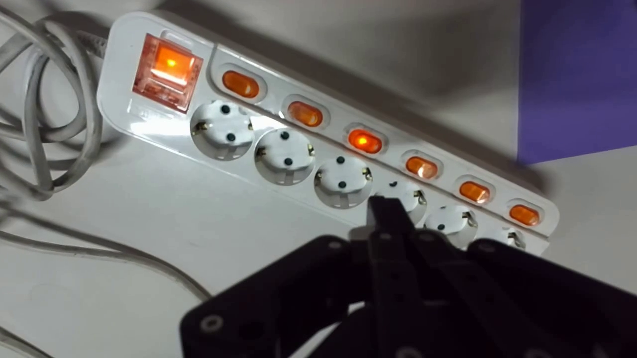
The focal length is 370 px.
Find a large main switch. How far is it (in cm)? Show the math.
Pixel: (168, 72)
Edges: (156, 101), (176, 44)
Apparent size = sqrt((176 - 156)^2 + (101 - 44)^2) = 60 px
Actual size ≈ 3.6 cm
Depth = focal length * actual size / apparent size = 370 * 3.6 / 60 = 22.2 cm
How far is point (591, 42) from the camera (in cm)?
24.2
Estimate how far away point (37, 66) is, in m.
0.241
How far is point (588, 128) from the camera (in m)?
0.268
